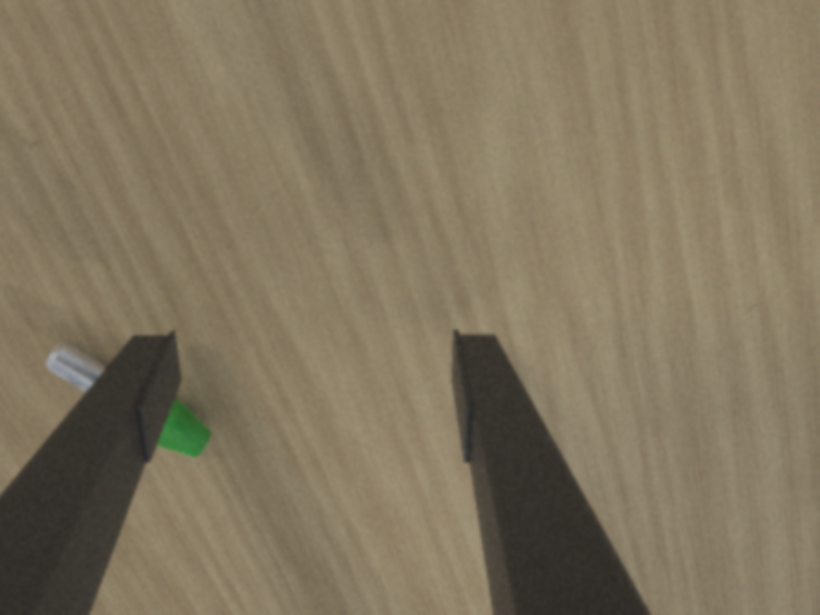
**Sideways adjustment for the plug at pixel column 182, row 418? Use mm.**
Probably 24 millimeters to the left.

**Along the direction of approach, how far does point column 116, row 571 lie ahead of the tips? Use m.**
Approximately 0.011 meters.

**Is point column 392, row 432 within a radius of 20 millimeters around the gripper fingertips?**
No

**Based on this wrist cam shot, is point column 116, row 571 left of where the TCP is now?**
Yes

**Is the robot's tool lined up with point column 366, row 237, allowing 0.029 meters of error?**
Yes

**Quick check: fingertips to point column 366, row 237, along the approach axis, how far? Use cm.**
1.1 centimeters along the approach axis.

